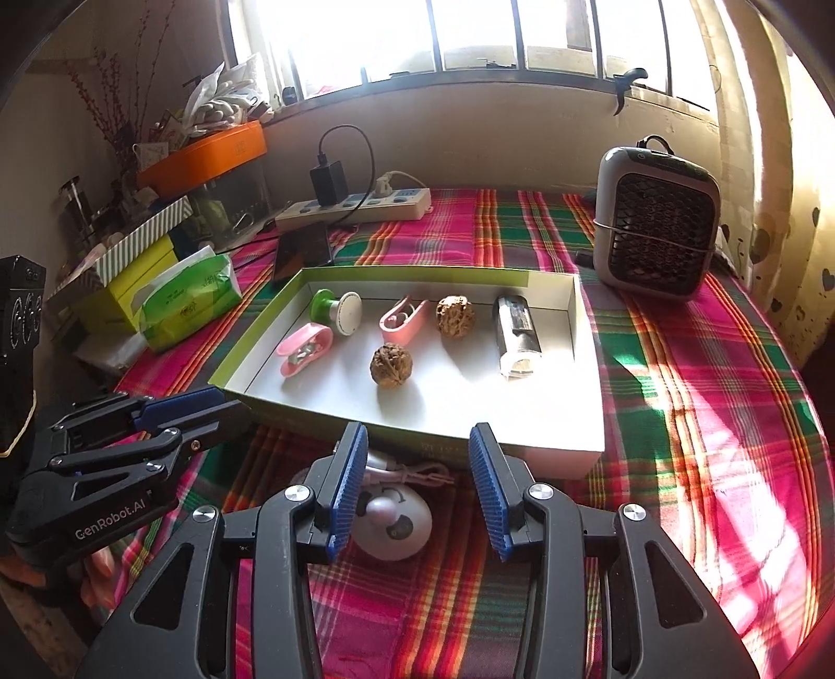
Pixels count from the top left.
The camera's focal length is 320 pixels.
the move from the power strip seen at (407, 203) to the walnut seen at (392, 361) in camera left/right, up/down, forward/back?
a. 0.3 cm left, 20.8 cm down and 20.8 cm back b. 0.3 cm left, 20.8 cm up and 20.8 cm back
a

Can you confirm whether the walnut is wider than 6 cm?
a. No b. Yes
a

